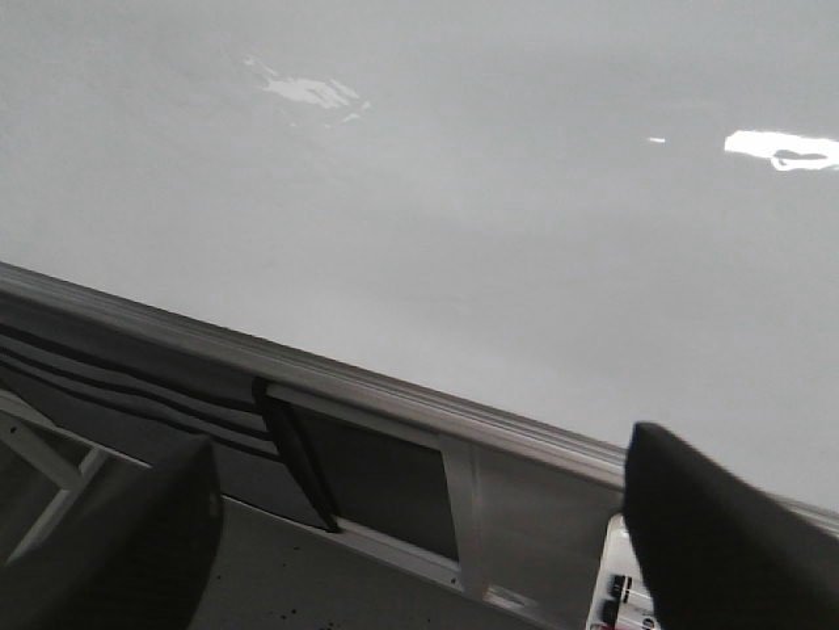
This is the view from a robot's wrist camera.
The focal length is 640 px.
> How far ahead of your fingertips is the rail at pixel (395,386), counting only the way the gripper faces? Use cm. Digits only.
18.1
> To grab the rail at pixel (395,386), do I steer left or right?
left
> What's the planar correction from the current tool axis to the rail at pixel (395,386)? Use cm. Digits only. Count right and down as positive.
[-1.3, 7.8]
